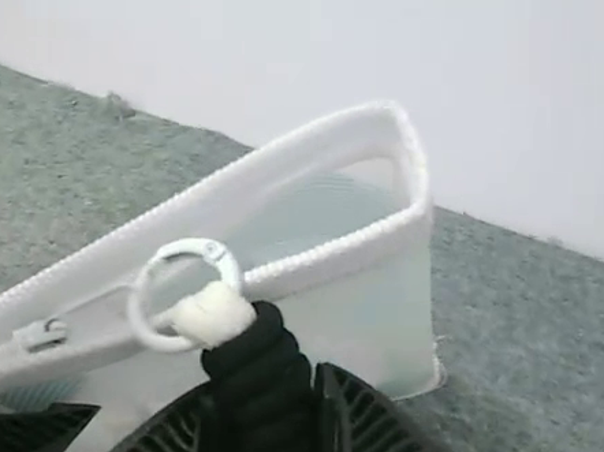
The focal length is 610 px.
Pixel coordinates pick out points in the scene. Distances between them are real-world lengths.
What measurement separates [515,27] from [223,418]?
1.242 feet

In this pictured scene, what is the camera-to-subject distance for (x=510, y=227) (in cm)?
48.7

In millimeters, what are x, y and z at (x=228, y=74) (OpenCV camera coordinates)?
(-63, -131, 547)

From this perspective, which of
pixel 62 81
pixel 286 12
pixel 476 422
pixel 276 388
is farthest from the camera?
pixel 62 81

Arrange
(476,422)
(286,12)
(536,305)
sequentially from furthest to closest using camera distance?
1. (286,12)
2. (536,305)
3. (476,422)

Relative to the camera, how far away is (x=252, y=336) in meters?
0.12

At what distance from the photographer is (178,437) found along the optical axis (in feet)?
0.35

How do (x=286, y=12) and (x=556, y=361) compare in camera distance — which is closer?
(x=556, y=361)

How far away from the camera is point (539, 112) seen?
1.437 ft

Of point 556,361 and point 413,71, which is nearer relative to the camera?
point 556,361

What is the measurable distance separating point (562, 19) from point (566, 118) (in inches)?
2.61

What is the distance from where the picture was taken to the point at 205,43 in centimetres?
54.4

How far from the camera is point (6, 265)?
37.8cm

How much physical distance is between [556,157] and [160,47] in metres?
0.35

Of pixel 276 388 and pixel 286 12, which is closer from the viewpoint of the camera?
pixel 276 388

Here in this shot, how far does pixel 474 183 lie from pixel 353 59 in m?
0.14

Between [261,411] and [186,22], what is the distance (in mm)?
481

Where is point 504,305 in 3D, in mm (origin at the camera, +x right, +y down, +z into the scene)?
(130, 51, 388)

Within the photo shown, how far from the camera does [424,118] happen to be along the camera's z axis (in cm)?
48.1

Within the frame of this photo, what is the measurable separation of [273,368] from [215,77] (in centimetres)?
46.6

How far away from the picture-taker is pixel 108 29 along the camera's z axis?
586 mm

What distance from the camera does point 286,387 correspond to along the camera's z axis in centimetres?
12.3

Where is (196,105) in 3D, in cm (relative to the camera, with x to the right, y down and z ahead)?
(-9.7, -11.0, 57.7)
